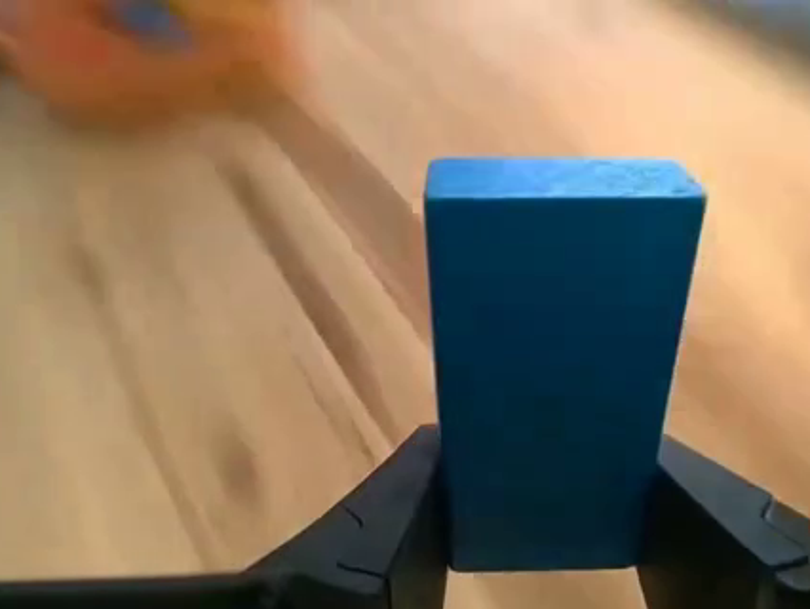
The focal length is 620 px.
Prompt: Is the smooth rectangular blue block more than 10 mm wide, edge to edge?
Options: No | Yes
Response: Yes

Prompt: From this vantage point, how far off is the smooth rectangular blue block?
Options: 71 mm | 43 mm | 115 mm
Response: 71 mm

